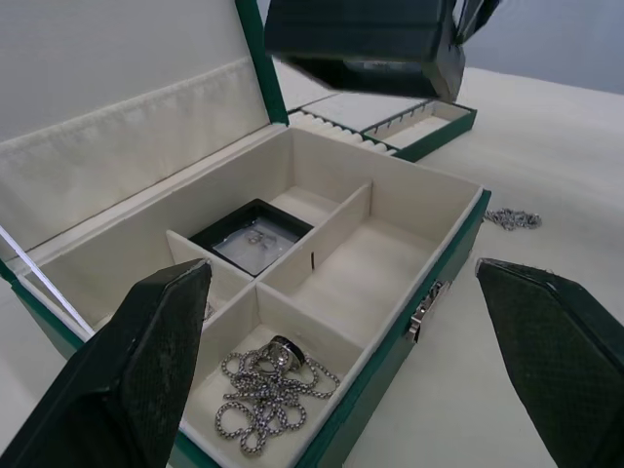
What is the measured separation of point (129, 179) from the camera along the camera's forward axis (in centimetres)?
24.0

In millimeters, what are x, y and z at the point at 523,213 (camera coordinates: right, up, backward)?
(180, 20, -316)

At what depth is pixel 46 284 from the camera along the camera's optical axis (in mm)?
186

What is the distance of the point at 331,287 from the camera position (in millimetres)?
248

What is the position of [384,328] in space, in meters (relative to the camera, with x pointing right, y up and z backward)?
(0.031, -0.038, -0.157)

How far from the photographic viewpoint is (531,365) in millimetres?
77

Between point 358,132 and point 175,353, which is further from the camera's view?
point 358,132

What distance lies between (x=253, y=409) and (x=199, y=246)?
101mm

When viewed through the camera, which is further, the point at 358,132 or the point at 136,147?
the point at 358,132

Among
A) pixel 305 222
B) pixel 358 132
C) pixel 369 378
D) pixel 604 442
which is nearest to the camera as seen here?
pixel 604 442

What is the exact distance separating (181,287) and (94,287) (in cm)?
16.3

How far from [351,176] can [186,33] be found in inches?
6.05

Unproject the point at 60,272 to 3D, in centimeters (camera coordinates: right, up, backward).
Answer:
(-12.8, -1.8, -19.6)

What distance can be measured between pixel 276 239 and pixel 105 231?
0.109m

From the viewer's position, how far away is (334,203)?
12.53 inches

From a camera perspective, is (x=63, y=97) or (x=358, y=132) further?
(x=358, y=132)

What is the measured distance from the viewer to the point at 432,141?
1.318 ft

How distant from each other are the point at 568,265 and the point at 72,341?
0.993 feet

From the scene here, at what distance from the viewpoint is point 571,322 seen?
0.066m

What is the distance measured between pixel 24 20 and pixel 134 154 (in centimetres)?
8.2

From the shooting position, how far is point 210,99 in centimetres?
27.7

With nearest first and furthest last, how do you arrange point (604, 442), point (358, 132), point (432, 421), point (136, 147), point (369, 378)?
point (604, 442), point (369, 378), point (432, 421), point (136, 147), point (358, 132)

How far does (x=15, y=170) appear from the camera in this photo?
0.193 metres
